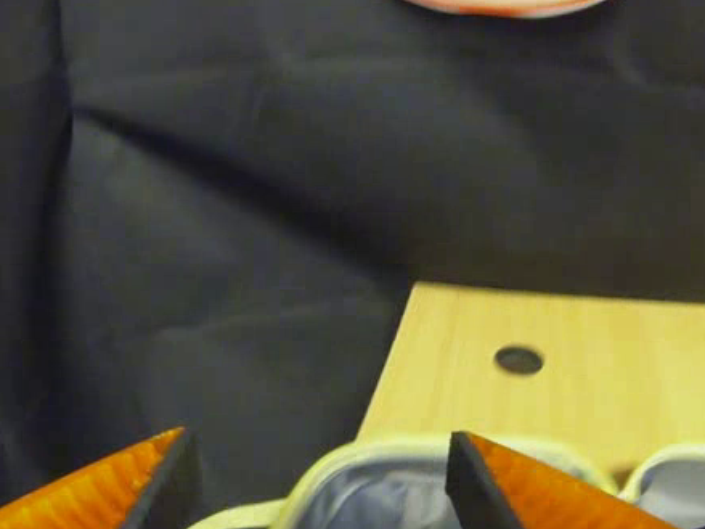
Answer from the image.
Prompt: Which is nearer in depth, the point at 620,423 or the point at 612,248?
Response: The point at 620,423

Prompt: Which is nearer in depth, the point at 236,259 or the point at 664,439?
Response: The point at 664,439

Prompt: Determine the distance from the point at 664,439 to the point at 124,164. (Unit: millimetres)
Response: About 695 millimeters

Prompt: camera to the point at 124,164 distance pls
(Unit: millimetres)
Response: About 584 millimeters

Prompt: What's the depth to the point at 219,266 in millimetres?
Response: About 633 millimeters

